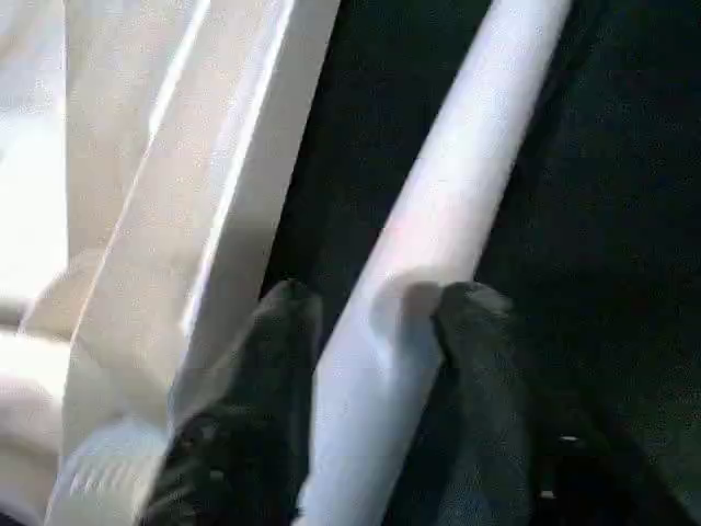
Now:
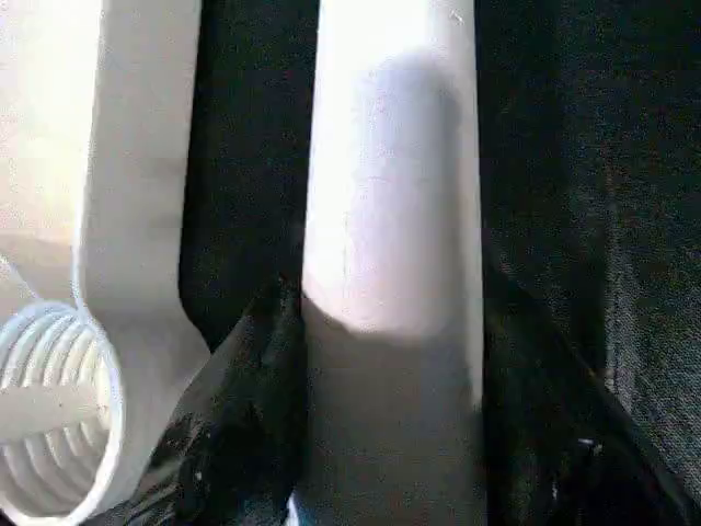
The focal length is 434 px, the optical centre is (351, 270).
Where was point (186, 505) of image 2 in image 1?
on the gripper
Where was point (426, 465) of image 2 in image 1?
out of view
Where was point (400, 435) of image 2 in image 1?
out of view
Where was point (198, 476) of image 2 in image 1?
on the gripper
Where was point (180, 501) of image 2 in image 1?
on the gripper
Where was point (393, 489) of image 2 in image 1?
out of view
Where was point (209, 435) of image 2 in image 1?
on the gripper
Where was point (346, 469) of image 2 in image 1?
out of view
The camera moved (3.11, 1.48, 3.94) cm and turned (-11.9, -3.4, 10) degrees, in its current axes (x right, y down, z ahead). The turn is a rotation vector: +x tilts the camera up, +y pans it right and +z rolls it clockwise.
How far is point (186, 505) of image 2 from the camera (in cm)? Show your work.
Match in image 1: it moves with the camera, so can't triangulate
Estimated depth ~ 5.6 cm
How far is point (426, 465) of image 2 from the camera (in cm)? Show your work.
Match in image 1: out of view, so can't triangulate
Estimated depth ~ 7.8 cm
